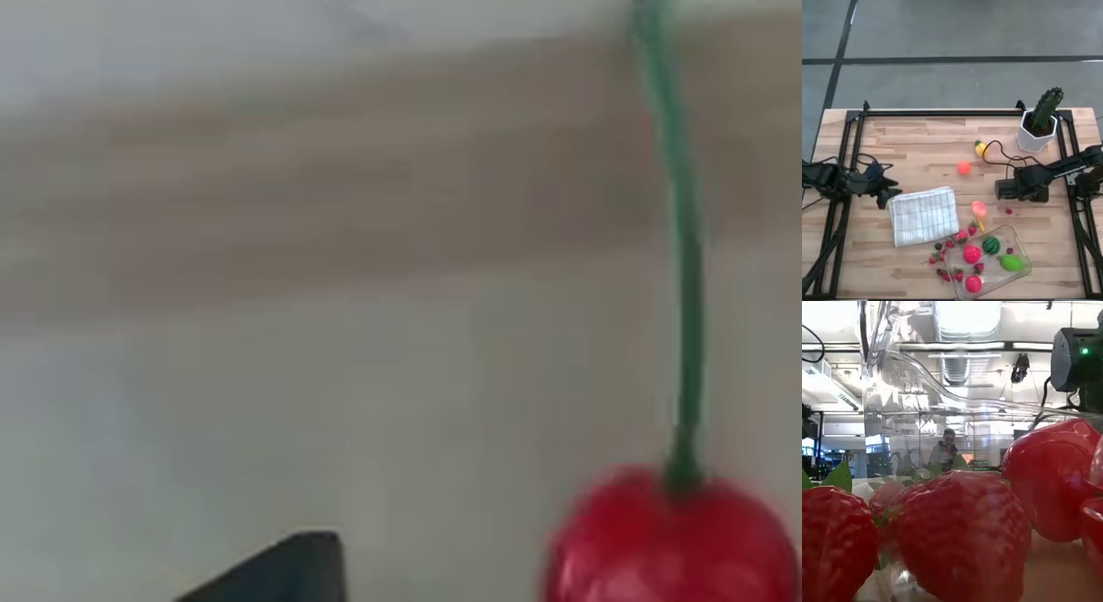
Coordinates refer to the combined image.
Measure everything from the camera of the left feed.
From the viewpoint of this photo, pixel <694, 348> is 10.7 cm away.
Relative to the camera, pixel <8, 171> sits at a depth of 11.6 cm.
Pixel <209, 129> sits 11.2 cm from the camera.
